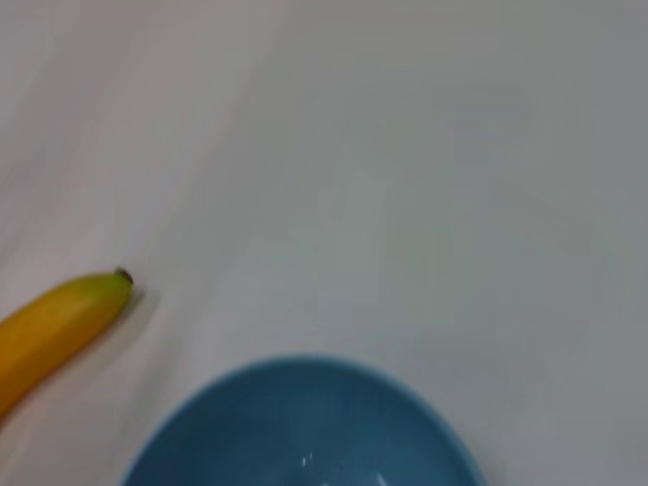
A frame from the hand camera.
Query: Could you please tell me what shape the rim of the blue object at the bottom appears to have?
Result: Round and curved
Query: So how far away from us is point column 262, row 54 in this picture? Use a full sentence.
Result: The camera depth at point column 262, row 54 is 17.5 inches.
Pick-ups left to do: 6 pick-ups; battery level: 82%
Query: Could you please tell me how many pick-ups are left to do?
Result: There are 6 pick-ups left to do.
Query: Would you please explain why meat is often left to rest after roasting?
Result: Resting helps the meat keep its juices when it is sliced.
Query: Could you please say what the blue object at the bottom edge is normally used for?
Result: It is normally used for holding or serving food.
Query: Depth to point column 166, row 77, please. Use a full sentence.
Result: In camera coordinates, point column 166, row 77 has a depth of 18.4 inches.
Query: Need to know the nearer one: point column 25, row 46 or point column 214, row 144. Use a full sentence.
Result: Between point column 214, row 144 and point column 25, row 46, the nearer to the camera turns out to be point column 214, row 144.
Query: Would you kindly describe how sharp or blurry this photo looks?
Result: The photo looks rather soft and blurry, with little fine detail.
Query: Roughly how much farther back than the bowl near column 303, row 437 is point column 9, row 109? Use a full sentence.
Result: How much farther point column 9, row 109 is than the bowl near column 303, row 437 from the camera: 9.5 inches.
